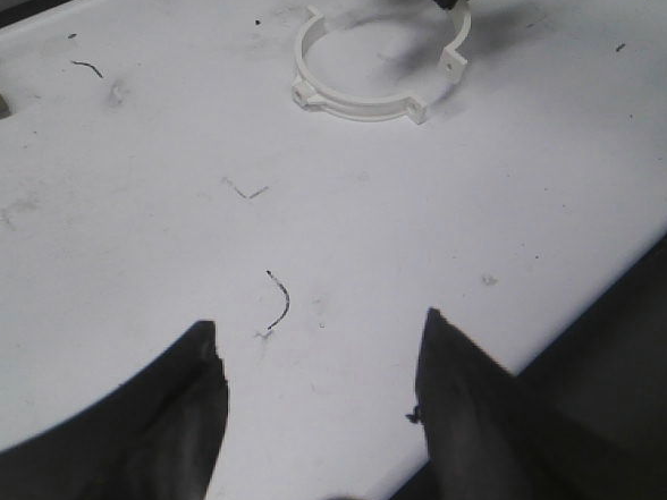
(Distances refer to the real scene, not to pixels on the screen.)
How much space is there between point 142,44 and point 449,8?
263mm

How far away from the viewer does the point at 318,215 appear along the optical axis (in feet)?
1.316

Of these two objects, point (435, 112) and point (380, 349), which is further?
point (435, 112)

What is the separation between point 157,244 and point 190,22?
9.21 inches

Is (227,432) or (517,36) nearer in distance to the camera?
(227,432)

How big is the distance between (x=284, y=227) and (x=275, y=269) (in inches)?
1.35

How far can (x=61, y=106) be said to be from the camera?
1.446 feet

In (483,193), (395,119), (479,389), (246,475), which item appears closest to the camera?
(479,389)

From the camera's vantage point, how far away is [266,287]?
0.370 metres

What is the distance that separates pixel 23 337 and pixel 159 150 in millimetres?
163

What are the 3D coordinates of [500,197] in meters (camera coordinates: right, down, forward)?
(0.125, -0.039, 0.418)

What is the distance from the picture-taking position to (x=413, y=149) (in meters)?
0.438

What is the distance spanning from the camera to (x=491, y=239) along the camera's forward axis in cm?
39.9

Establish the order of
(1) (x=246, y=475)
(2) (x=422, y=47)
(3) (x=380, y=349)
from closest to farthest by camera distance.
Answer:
(1) (x=246, y=475), (3) (x=380, y=349), (2) (x=422, y=47)

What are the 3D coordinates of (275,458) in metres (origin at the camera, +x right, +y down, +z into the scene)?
(-0.033, 0.117, 0.317)

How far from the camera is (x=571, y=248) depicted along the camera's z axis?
15.69 inches

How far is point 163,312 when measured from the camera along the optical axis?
0.357m

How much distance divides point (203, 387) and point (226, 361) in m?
0.248

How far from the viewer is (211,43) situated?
48.6 centimetres

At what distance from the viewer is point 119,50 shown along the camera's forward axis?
0.476 meters

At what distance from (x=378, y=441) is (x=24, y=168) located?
316mm

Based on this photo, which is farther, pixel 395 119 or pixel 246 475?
pixel 395 119

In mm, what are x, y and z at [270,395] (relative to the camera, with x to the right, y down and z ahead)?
(-38, 86, 334)
